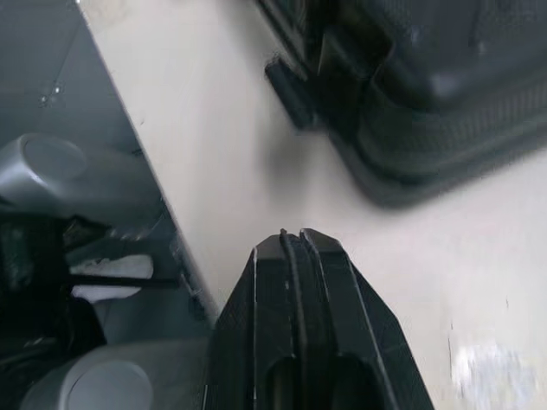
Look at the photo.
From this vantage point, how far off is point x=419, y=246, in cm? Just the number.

12.1

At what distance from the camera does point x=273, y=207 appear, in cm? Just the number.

13.8

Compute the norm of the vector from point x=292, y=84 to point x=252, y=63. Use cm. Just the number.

5.4

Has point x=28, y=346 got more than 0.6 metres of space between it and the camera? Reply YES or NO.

NO

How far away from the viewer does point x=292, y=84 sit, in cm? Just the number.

12.6

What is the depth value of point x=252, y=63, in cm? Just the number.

17.0

